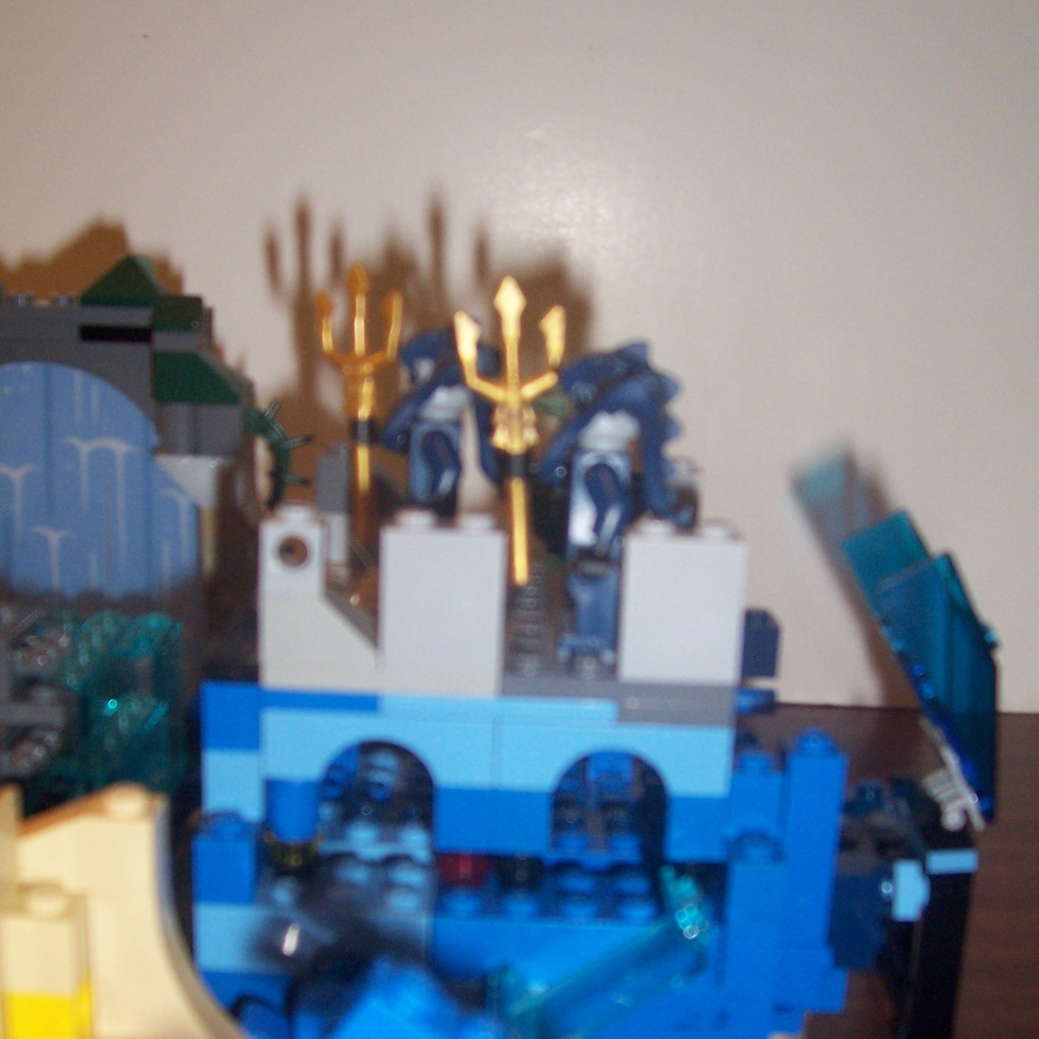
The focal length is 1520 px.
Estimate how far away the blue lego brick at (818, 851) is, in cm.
21.5
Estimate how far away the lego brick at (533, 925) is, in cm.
21.4
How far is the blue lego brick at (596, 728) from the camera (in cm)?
21.1
